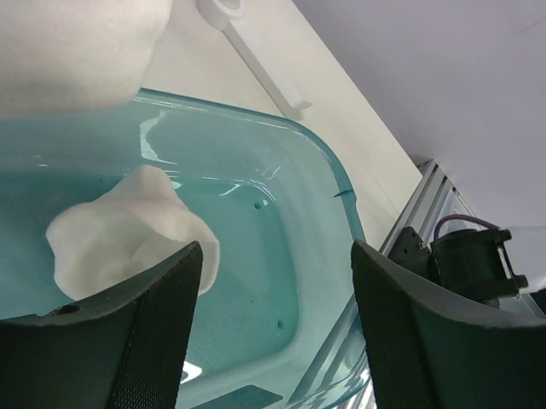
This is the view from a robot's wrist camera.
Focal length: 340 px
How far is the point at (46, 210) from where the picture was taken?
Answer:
258mm.
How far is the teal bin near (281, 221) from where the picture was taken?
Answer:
385mm.
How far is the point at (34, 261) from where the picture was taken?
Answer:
243mm.
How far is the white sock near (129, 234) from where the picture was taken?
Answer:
211mm.
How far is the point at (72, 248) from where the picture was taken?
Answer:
202mm.
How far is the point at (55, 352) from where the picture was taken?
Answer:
53mm.
